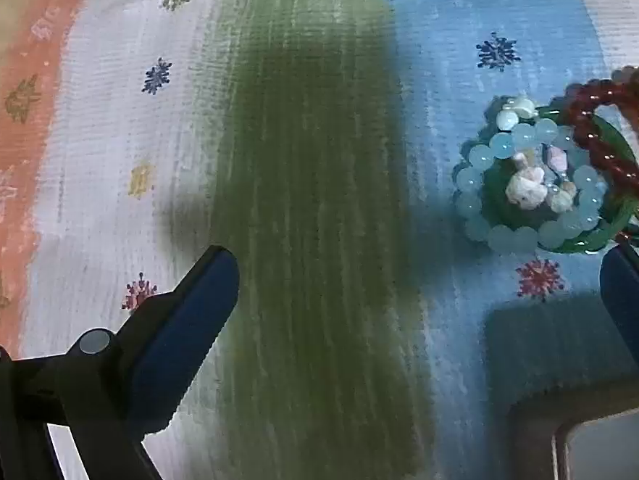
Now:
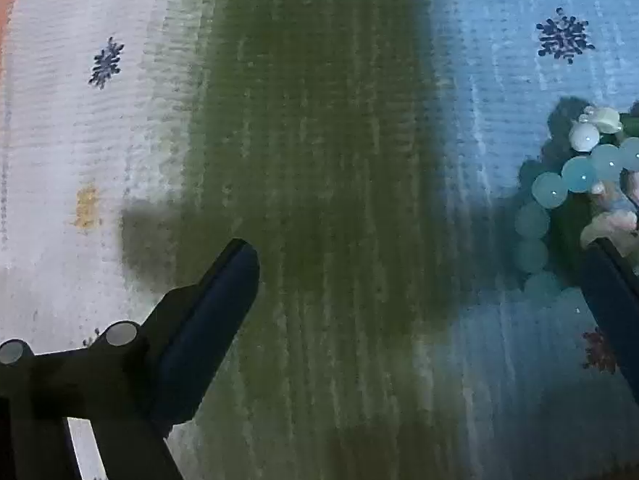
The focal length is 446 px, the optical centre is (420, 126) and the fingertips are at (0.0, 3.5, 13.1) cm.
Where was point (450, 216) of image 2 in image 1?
[409, 177]
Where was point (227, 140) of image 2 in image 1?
[250, 128]
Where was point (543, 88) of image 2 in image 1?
[481, 90]
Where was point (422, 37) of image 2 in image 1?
[391, 57]
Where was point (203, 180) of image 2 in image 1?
[233, 155]
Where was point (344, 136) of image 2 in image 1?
[334, 125]
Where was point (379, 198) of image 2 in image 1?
[359, 166]
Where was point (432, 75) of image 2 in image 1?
[398, 83]
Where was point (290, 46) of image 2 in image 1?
[296, 65]
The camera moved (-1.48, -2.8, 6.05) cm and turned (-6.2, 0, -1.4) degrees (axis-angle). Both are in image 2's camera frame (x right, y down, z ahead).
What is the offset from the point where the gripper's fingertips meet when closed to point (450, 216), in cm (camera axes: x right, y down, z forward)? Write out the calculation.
Same point in image 1: (409, 177)
Lens distortion: small
Corrected for the turn = (409, 177) rotated by (6.2, 0, 1.4) degrees = (408, 128)
Parallax in y = 128 - 216 = -88 px
Pixels from centre = 128 - 126 = 2 px
Depth = (focal length · move down - pixels from centre · move ahead) / parallax = (446 · (-2.8) - 2 · 6.05) / (-88) = (-1248.8 - 12.1) / (-88) = -1260.9 / (-88) = 14.3 cm
Right of the camera = (x - centre x) · depth / focal length = (450 - 420) · 14.3 / 446 = 1.0 cm
Down from the camera = (y - centre y) · depth / focal length = (216 - 126) · 14.3 / 446 = 2.9 cm
From the fingertips = (right, down, depth) - fingertips = (1.0, 2.9, 14.3) - (0.0, 3.5, 13.1) = (1.0, -0.6, 1.2) cm
Between the fingers? maybe
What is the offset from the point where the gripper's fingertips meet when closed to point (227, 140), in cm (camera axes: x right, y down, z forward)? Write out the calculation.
Same point in image 1: (250, 128)
Lens distortion: large, but it has little effect on this depth
Corrected for the turn = (250, 128) rotated by (6.2, 0, 1.4) degrees = (250, 75)
Parallax in y = 75 - 140 = -65 px
Pixels from centre = 75 - 126 = -51 px
Depth = (focal length · move down - pixels from centre · move ahead) / parallax = (446 · (-2.8) - (-51) · 6.05) / (-65) = (-1248.8 - (-308.55)) / (-65) = -940.25 / (-65) = 14.5 cm
Right of the camera ≈ -6.7 cm
Down from the camera ≈ 0.5 cm
From the fingertips = (right, down, depth) - fingertips = (-6.7, 0.5, 14.5) - (0.0, 3.5, 13.1) = (-6.7, -3.0, 1.4) cm
Between the fingers? no
